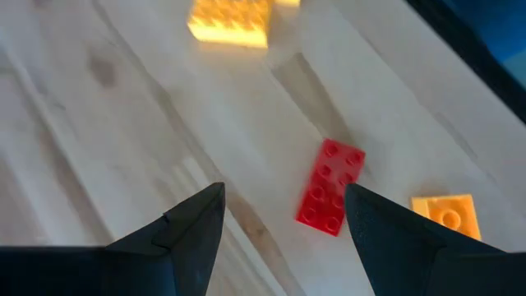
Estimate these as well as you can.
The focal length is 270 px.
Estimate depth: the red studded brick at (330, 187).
19.2 centimeters
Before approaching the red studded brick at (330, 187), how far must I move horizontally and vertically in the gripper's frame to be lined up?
Right 3.7 centimeters and down 3.5 centimeters
